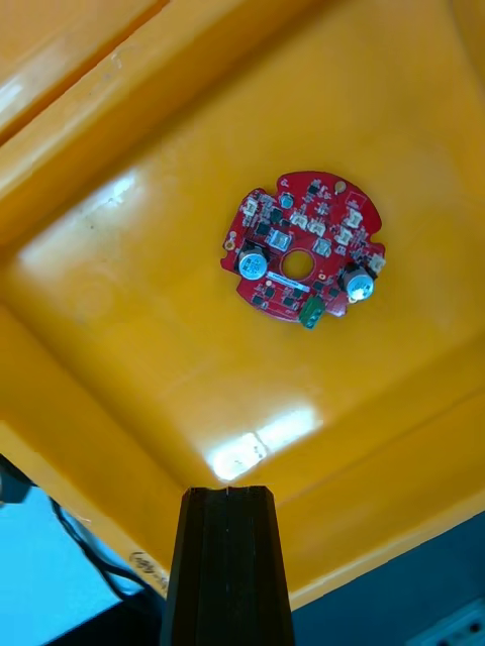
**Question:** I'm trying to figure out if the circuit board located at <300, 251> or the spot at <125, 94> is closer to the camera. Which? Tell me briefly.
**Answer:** Should be the spot at <125, 94>.

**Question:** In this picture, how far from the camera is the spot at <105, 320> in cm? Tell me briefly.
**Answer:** About 25.1 centimeters from the camera.

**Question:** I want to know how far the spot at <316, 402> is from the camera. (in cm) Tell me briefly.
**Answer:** The camera is 27.8 centimeters from the spot at <316, 402>.

